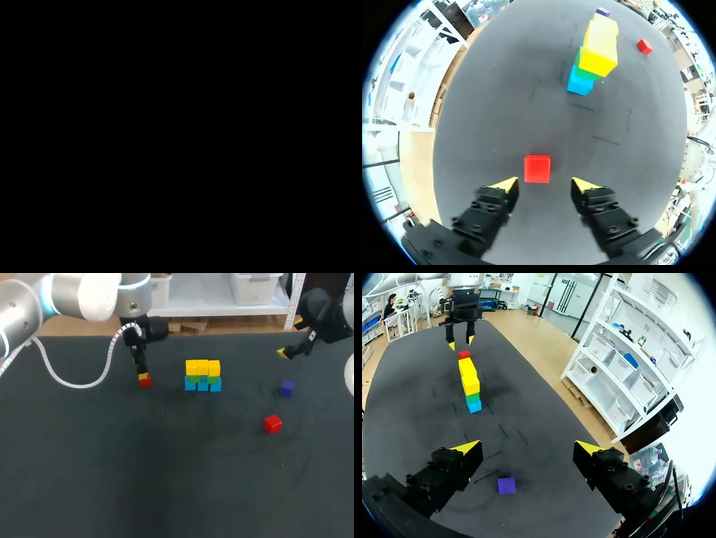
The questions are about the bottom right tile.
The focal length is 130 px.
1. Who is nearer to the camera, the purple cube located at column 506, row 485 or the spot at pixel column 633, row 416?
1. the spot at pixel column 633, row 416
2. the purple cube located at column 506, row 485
2. the purple cube located at column 506, row 485
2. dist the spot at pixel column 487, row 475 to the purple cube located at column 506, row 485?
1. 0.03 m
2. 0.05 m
2. 0.05 m
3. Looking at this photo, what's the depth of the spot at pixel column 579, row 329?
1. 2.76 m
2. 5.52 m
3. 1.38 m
1. 2.76 m
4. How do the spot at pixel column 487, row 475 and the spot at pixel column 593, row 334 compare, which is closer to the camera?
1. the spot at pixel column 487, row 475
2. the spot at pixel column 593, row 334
1. the spot at pixel column 487, row 475
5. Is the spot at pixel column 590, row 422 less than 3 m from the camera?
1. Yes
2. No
1. Yes
